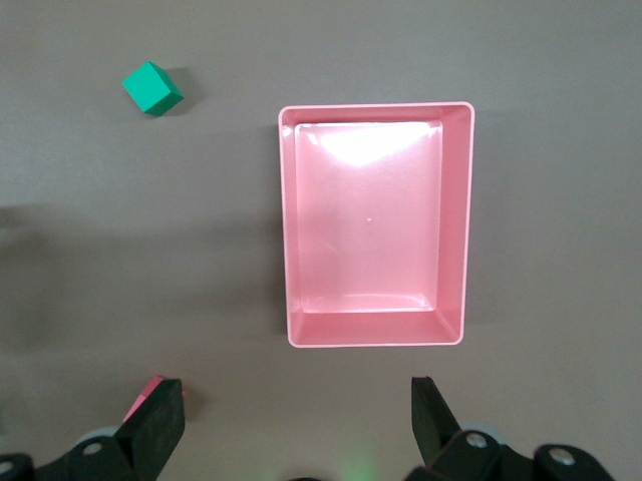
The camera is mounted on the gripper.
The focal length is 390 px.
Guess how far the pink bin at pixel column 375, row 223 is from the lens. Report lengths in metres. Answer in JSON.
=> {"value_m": 0.601}
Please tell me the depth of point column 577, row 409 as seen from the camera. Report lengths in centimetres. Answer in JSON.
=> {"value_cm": 66.3}
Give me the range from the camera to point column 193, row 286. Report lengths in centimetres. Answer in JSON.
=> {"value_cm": 62.9}
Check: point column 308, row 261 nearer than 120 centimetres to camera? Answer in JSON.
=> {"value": true}
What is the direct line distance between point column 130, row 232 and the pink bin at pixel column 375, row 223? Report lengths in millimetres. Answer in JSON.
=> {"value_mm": 386}
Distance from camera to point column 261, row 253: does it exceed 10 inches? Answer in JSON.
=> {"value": true}
